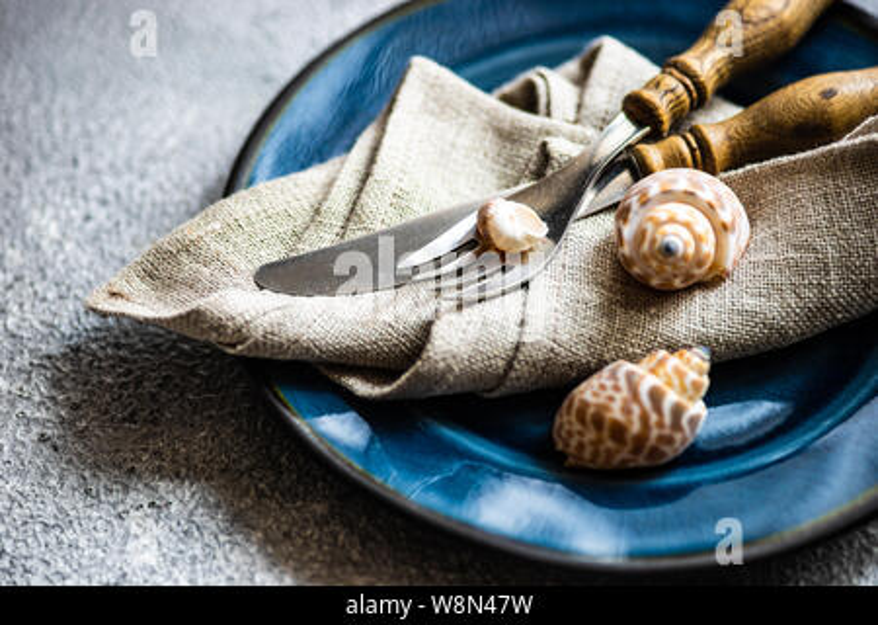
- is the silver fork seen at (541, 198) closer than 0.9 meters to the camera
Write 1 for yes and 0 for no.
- 1
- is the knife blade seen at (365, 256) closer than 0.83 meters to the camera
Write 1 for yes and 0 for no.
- 1
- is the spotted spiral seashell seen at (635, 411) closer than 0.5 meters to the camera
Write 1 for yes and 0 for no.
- 1
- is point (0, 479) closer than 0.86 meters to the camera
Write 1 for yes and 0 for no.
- 1
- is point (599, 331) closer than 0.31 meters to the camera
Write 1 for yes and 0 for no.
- 0
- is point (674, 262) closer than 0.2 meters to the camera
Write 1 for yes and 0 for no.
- 0
